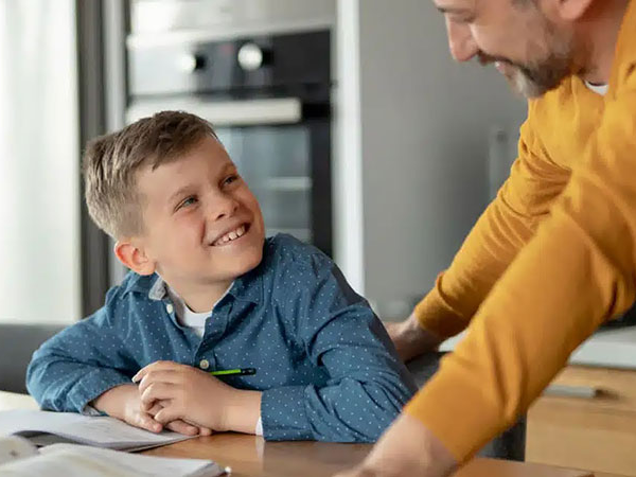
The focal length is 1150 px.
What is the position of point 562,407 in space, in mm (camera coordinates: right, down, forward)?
(467, 323, 2210)

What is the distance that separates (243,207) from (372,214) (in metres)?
1.27

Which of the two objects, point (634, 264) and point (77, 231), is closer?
point (634, 264)

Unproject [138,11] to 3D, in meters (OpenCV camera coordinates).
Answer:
(-0.50, -0.63, 3.17)

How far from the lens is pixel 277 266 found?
1411 millimetres

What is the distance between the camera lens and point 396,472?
750mm

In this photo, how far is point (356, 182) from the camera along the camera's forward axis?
2.68 m

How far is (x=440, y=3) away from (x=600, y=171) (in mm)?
237

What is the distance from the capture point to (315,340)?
1.34 metres

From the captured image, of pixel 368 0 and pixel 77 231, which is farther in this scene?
pixel 77 231

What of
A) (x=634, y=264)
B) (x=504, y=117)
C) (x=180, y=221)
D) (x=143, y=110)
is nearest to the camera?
(x=634, y=264)

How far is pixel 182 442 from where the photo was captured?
48.9 inches

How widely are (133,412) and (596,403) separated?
1129 millimetres

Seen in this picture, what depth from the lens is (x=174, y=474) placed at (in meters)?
1.02

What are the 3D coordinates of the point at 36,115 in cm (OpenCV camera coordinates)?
(-81, -36, 331)

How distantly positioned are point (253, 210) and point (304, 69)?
1476 millimetres

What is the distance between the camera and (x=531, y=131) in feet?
4.78

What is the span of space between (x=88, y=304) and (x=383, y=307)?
106 centimetres

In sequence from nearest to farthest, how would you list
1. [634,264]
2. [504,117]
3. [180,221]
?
[634,264], [180,221], [504,117]

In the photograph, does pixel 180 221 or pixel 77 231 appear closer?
pixel 180 221

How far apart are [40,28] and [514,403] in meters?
2.78

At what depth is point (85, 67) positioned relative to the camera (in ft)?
10.7

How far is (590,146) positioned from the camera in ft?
2.83
